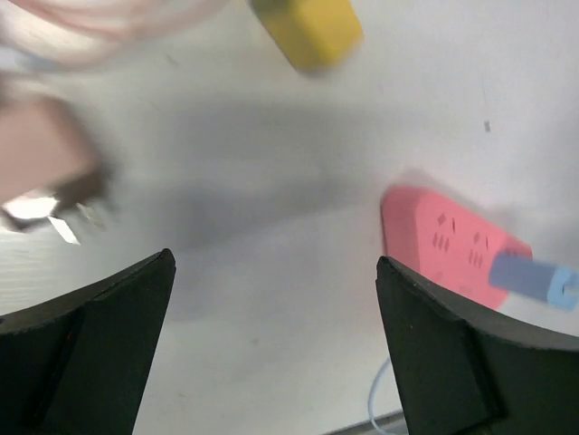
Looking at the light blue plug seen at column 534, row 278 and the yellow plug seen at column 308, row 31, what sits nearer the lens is the yellow plug.
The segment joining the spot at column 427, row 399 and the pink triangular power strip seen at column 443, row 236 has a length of 16.1 cm.
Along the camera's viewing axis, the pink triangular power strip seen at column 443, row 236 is 23.6 cm out.
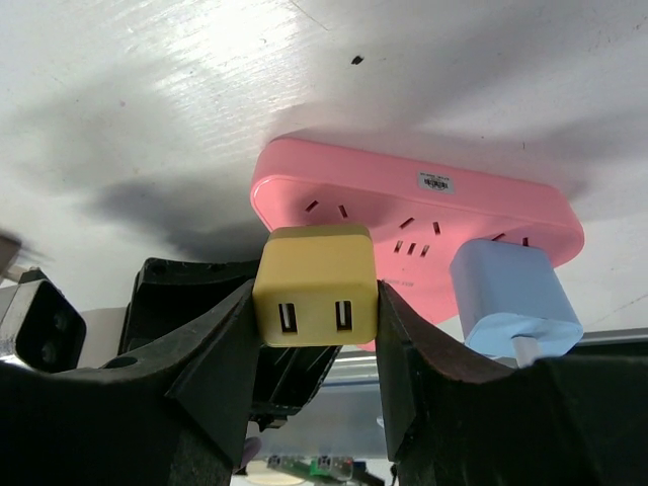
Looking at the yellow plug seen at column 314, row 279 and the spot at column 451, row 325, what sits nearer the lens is the yellow plug seen at column 314, row 279.
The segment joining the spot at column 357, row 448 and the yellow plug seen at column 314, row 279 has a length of 71.1 cm.
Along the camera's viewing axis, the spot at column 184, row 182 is 20.9 cm out.
